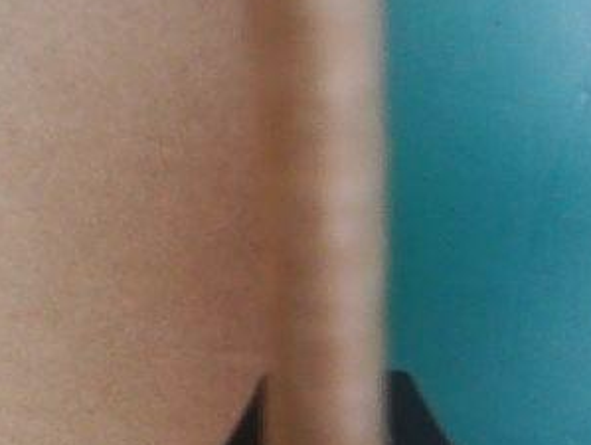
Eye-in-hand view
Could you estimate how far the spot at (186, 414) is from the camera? Around 152 mm
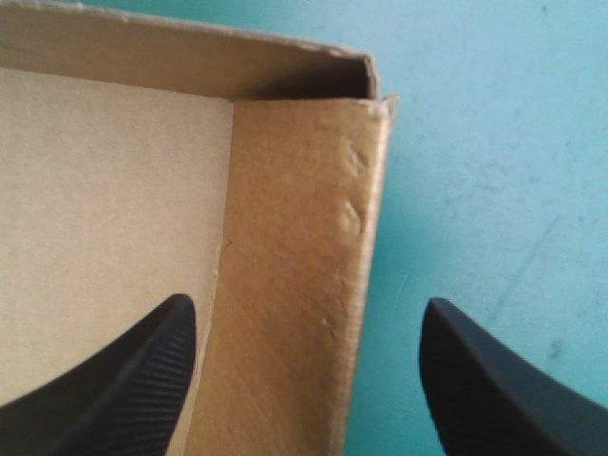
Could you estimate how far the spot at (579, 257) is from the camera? Around 199 mm
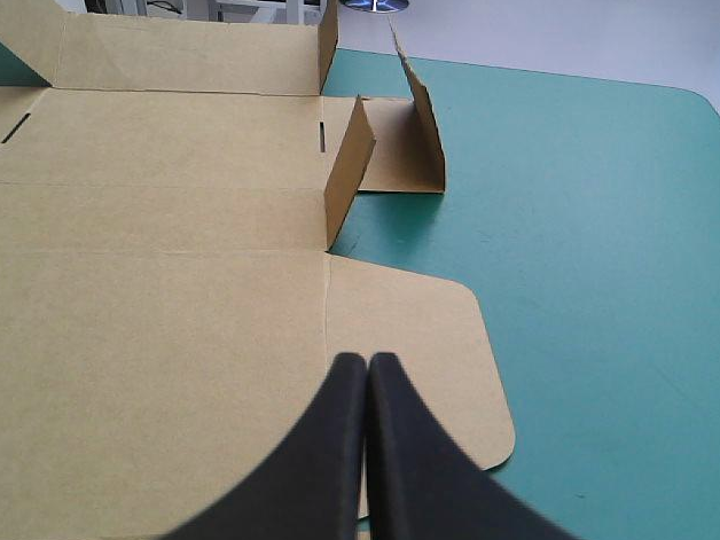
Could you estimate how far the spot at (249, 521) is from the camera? Around 64 mm
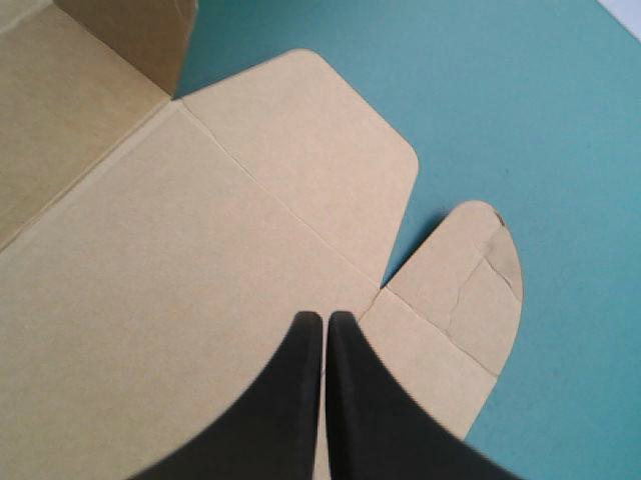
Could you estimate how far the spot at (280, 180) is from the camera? Around 326 mm
